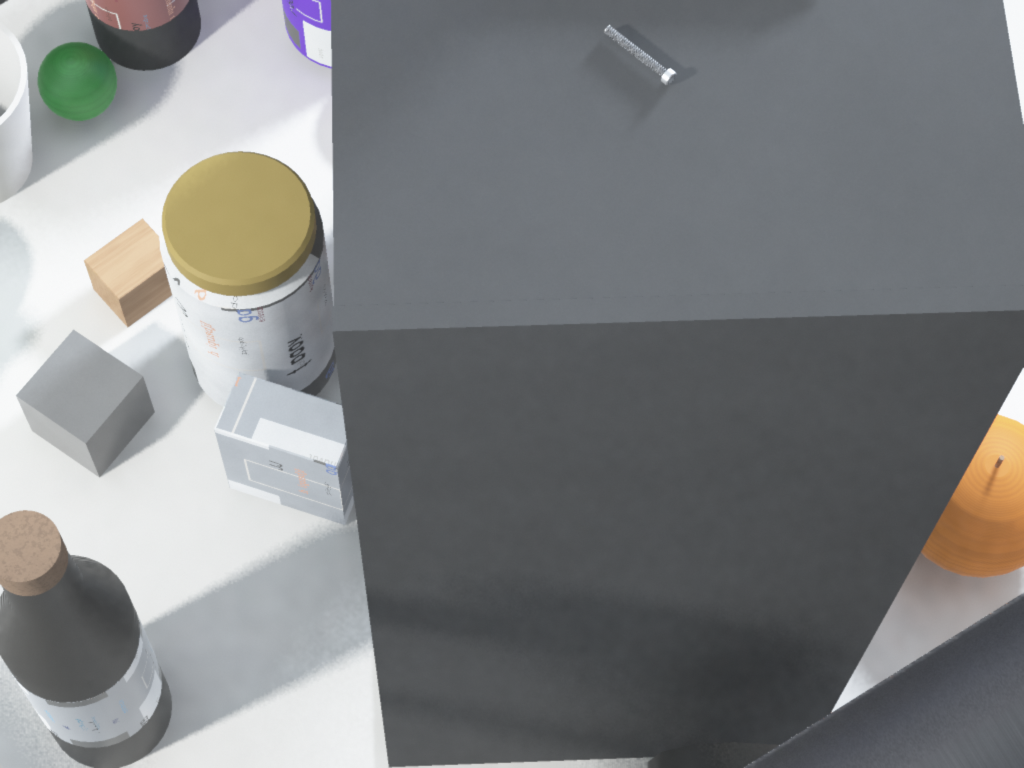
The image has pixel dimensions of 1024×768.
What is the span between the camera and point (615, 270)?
618 millimetres

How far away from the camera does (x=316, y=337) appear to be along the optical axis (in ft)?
3.514

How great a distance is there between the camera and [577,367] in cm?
63.7

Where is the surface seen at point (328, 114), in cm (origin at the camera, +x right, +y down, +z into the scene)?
(-10.2, -15.0, 120.1)

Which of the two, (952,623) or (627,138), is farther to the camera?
(952,623)

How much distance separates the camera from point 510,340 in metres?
0.618

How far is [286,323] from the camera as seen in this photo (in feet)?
3.383

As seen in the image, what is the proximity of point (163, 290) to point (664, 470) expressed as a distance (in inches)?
19.43

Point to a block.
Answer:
(86, 403)

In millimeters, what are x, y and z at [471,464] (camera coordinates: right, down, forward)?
(-13, 26, 702)

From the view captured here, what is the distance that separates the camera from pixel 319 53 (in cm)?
119.6

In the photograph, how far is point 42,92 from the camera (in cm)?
117.1

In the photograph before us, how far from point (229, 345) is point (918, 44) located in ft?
1.561

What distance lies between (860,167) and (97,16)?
64.8 cm

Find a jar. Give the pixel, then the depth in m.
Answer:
(249, 274), 0.989 m

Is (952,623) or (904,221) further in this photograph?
(952,623)

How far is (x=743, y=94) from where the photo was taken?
643 millimetres

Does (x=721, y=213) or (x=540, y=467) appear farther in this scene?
(x=540, y=467)

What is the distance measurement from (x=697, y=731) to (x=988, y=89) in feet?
1.473
